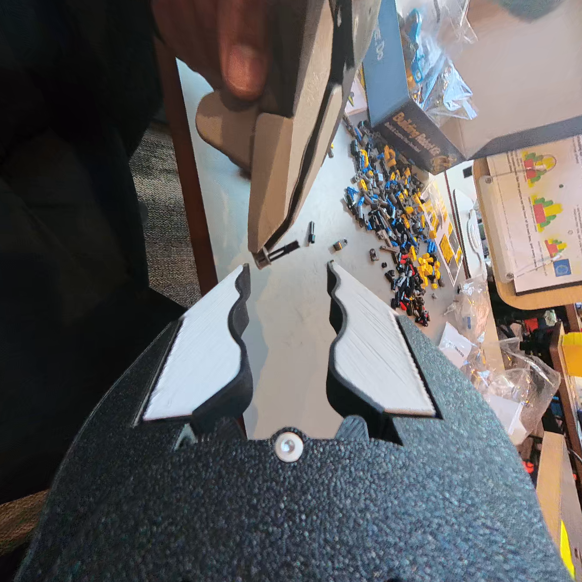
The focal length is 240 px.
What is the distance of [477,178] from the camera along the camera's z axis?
49.1 cm

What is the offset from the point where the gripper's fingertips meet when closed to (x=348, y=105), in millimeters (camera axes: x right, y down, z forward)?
(74, -222, 157)

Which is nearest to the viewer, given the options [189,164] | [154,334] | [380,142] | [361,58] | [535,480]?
[361,58]

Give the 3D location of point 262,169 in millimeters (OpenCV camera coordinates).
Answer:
(-13, -55, 110)

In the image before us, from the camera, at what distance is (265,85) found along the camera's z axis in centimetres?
9.7

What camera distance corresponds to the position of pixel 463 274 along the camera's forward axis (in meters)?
0.538

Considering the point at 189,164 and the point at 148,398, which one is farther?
the point at 189,164

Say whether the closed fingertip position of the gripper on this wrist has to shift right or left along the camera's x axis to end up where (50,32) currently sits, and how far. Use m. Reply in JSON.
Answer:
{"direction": "left", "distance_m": 0.223}

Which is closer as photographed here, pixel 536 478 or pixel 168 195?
pixel 536 478

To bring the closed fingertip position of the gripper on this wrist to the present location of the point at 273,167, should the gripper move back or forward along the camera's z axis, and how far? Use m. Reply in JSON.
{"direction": "back", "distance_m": 0.045}

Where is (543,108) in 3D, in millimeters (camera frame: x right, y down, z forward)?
(439, -317, 425)

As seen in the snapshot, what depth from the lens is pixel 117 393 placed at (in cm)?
6.6

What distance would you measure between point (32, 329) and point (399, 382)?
0.228 meters

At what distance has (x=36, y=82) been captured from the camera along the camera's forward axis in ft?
0.779

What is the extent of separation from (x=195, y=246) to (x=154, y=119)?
2.987 ft

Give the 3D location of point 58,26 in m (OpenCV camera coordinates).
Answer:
(-0.218, -0.248, 0.229)

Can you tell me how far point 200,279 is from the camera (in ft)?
0.614

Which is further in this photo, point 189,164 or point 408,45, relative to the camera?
point 408,45

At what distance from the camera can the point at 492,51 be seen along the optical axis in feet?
1.503

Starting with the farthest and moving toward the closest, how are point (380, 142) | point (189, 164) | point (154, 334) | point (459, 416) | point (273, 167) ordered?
point (380, 142), point (154, 334), point (189, 164), point (273, 167), point (459, 416)

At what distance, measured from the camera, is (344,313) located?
0.317 feet

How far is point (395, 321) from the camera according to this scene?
9.3cm

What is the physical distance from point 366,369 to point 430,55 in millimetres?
599

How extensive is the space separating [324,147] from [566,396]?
6.485 ft

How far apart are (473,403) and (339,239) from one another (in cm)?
21.6

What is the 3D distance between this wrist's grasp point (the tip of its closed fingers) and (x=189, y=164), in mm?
108

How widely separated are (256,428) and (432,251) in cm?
40.7
